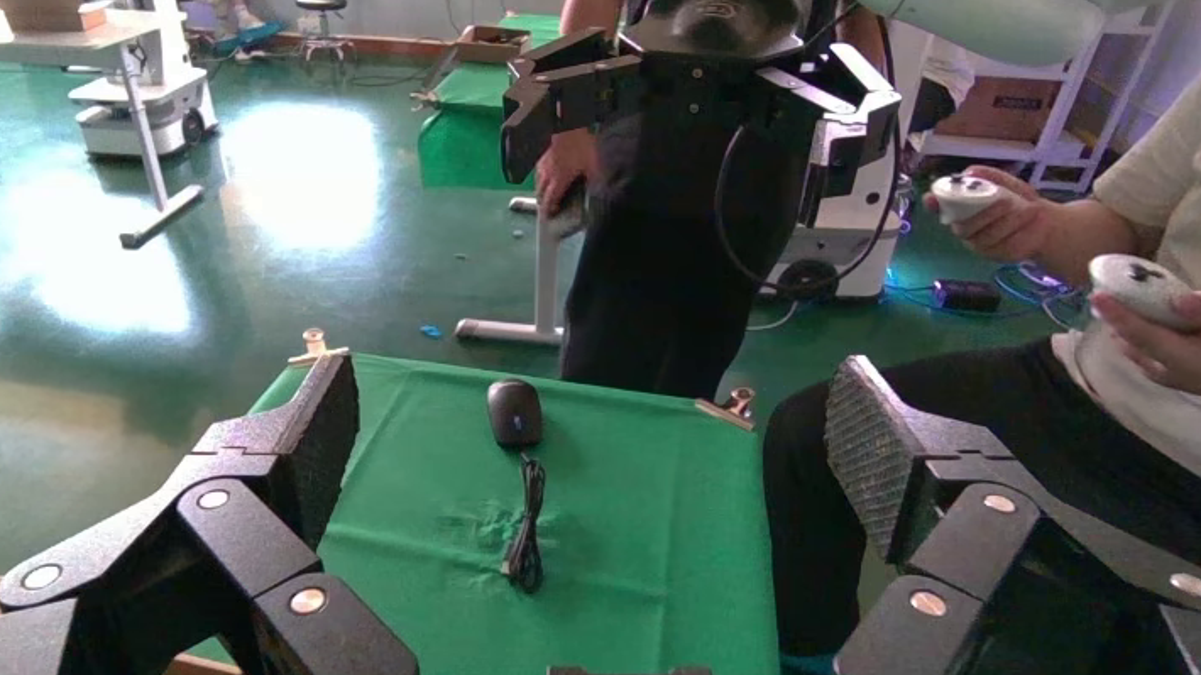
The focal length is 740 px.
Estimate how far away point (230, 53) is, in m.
4.80
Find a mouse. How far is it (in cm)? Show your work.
Position in the image: (515, 410)
Endpoints: (515, 379), (515, 450)
Size in pixels = 450 - 379 = 71 px
Actual size ≈ 8.4 cm
Distance = focal length · actual size / size in pixels = 740 · 8.4 / 71 = 87.5 cm
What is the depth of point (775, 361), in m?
2.21
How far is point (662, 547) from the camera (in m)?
0.71
